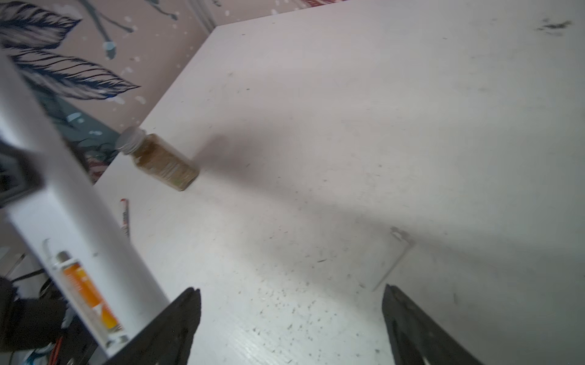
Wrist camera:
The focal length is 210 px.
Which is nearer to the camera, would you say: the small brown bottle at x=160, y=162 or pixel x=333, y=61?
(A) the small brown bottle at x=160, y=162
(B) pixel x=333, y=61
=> A
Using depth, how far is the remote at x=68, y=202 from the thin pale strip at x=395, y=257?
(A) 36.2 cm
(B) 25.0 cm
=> B
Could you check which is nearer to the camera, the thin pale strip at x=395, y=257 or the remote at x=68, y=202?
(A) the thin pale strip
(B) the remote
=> B
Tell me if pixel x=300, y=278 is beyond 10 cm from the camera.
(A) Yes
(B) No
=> A
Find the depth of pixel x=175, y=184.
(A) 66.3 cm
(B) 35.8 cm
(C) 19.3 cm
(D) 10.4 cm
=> B
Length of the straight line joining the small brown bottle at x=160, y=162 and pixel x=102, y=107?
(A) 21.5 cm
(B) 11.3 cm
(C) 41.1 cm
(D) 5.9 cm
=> C
